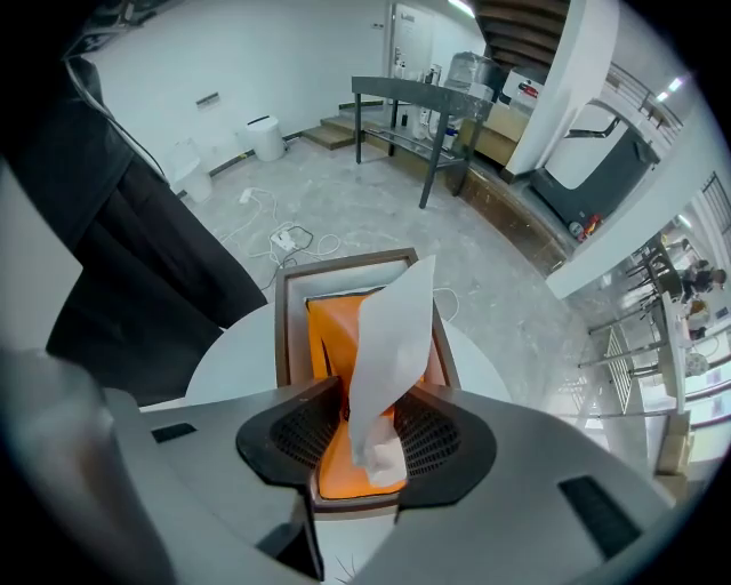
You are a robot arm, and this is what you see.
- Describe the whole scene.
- A gripper with dark, ridged fingers is holding a thin white sheet over a brown-rimmed box with something orange inside. Beyond it is a room with a shiny grey floor, white walls, loose cables and a dark table near some steps. On the right, people can be seen by a long table in the background.
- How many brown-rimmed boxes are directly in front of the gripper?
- There is one brown-rimmed box in front of the gripper.
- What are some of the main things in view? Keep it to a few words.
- Gripper, box, white sheet, tables, cables, stairs
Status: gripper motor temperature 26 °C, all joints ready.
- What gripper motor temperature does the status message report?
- The status message reports a gripper motor temperature of 26 °C.
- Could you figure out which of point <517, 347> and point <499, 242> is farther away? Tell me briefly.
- Given point <517, 347> and point <499, 242>, the farther one from the lens is point <499, 242>.
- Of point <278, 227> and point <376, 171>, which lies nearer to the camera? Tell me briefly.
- Out of point <278, 227> and point <376, 171>, closest to the camera is point <278, 227>.
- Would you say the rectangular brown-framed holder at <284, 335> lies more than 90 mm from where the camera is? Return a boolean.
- True
